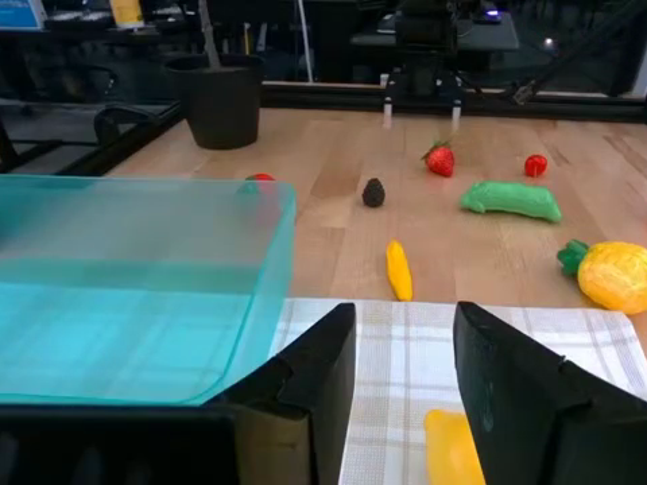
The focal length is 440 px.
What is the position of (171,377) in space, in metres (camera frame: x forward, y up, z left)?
(0.263, -0.079, 0.087)

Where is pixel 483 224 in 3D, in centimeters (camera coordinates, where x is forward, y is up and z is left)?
(40.1, 1.7, -15.2)

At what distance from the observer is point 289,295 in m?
0.326

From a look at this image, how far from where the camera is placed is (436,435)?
8.17 inches

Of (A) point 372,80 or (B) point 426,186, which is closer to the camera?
(B) point 426,186

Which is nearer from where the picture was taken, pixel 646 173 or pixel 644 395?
pixel 644 395

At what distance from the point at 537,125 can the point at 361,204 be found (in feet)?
1.223

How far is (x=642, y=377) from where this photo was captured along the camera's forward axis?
0.771ft

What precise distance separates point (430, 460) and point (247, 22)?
3.474 feet

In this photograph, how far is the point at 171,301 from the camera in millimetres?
321

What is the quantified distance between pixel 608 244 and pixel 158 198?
330 millimetres

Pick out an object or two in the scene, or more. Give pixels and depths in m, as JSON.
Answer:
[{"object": "tupperware", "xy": [93, 297], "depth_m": 0.328}]

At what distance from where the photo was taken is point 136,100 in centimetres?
352.0

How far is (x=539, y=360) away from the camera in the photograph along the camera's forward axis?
0.069 m

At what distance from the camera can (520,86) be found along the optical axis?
0.666 metres

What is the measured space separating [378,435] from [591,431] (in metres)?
0.189

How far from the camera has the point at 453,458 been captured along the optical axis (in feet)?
0.632

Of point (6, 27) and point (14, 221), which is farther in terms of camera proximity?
point (6, 27)
